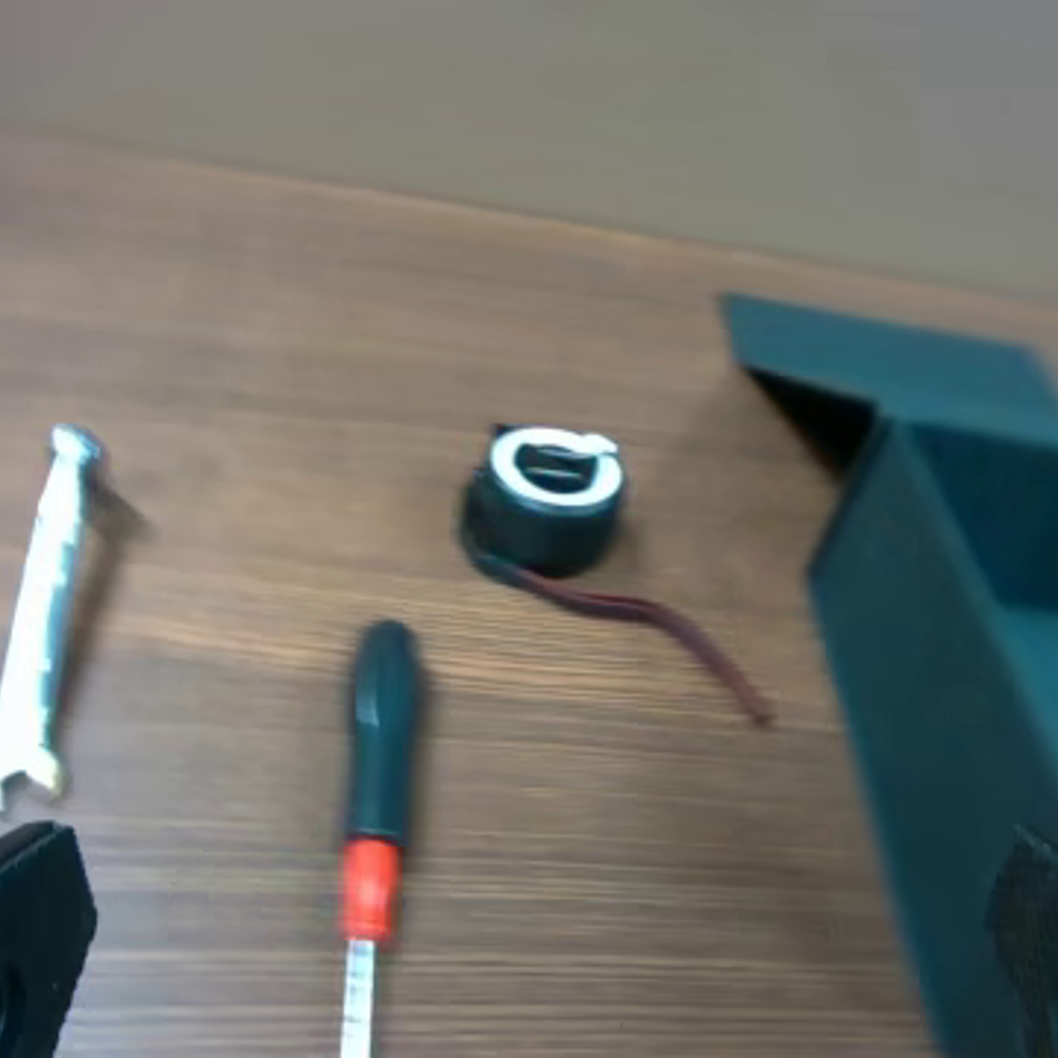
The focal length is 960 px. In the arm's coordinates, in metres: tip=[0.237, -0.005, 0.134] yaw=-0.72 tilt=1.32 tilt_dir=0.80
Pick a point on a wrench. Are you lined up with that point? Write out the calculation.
Wrench: pixel (10, 753)
Where the gripper would land if lowered straight down: below the picture
Error right in the picture ≈ -0.116 m
Error up in the picture ≈ 0.102 m
Picture right, in the arm's axes = (cos(yaw), sin(yaw)) = (cos(-0.72), sin(-0.72)) = (0.752, -0.659)
Picture up, in the arm's axes = (-sin(yaw), cos(yaw)) = (0.659, 0.752)
Move = error right × picture right + error up × picture up = -0.116 × (0.752, -0.659) + 0.102 × (0.659, 0.752) = (-0.020, 0.153) m
New position = tip + move = (0.237, -0.005) + (-0.020, 0.153) = (0.217, 0.148) m
Length of the move = √((-0.020)² + 0.153²) = 0.154 m
Lined up (within 0.02 m)? 0.154 ≥ 0.02, so no
